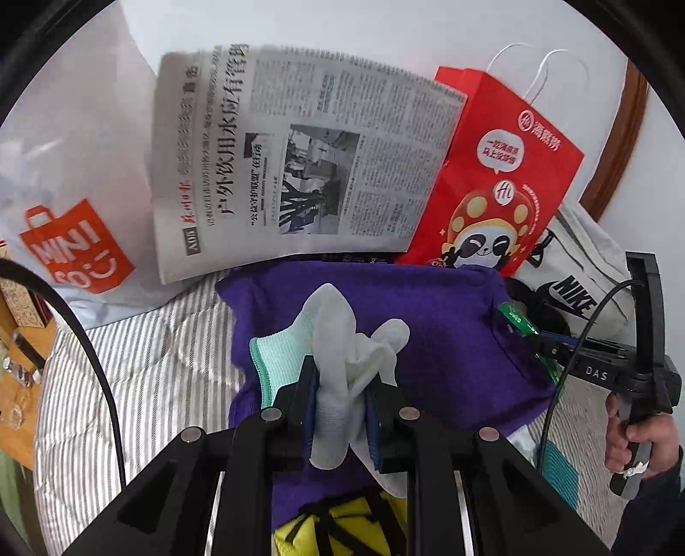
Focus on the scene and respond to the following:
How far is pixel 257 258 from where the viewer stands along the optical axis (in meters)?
0.23

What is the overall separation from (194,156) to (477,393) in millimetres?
345

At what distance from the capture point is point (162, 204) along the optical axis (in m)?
0.15

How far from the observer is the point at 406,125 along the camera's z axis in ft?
0.64

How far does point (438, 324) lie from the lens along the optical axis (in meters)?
0.29

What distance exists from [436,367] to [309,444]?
21.3 cm

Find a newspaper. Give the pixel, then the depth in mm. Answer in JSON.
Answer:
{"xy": [291, 170], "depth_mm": 205}

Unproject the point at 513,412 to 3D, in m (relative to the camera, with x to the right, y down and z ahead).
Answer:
(0.192, 0.128, 0.222)

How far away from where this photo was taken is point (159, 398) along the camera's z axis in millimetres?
175

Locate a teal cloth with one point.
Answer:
[556,470]

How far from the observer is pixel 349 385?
0.328ft

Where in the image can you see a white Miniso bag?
[64, 205]

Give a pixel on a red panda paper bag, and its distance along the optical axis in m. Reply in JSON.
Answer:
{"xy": [492, 188], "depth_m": 0.251}

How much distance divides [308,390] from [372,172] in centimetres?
20.5

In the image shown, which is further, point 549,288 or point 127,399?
point 549,288

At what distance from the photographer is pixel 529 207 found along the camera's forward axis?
0.887 ft

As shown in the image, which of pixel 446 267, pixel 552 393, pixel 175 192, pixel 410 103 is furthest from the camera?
pixel 446 267

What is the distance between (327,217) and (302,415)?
0.20 m

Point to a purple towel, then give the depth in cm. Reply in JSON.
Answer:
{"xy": [433, 324], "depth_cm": 29.1}

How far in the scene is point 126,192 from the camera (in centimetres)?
12.0

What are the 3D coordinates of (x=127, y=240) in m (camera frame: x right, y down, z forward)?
(-0.153, -0.041, 0.142)

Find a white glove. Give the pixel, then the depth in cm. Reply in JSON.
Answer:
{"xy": [338, 337], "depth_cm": 10.6}

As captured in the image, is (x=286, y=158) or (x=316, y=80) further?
(x=286, y=158)
